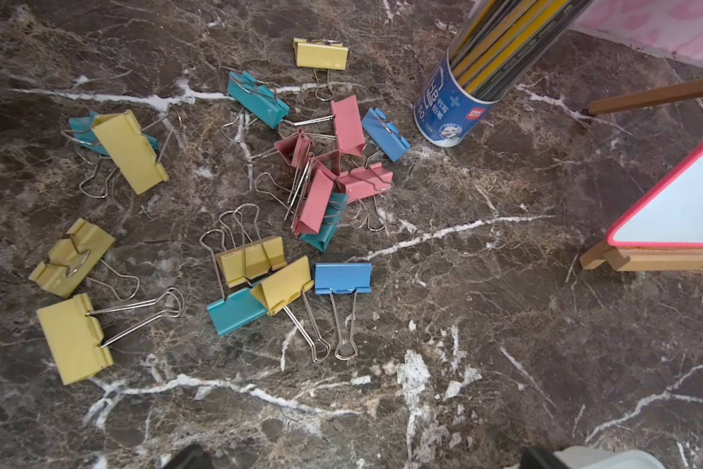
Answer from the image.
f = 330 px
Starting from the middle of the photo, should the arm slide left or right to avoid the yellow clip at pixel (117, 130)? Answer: right
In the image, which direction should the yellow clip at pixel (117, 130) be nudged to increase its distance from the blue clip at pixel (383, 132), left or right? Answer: left
